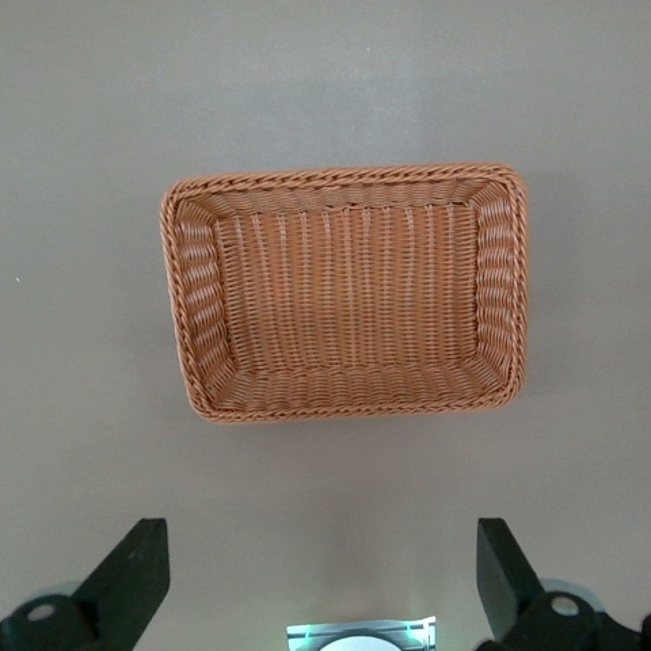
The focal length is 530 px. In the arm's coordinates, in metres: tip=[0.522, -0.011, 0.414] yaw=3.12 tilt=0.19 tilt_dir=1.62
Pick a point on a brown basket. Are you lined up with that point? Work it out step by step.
Brown basket: pixel (335, 292)
Spot straight below the gripper: (341, 282)
Offset right in the picture ≈ -0.006 m
Offset up in the picture ≈ -0.011 m
Picture right, in the arm's axes = (cos(yaw), sin(yaw)) = (cos(3.12), sin(3.12)) = (-1.000, 0.022)
Picture up, in the arm's axes = (-sin(yaw), cos(yaw)) = (-0.022, -1.000)
Move = offset right · picture right + offset up · picture up = -0.006 · (-1.000, 0.022) + (-0.011) · (-0.022, -1.000) = (0.006, 0.011) m
New position = tip + move = (0.522, -0.011) + (0.006, 0.011) = (0.528, 0.000) m
Distance to move = √(0.006² + 0.011²) = 0.013 m
Lined up (within 0.02 m)? 0.013 < 0.02, so yes
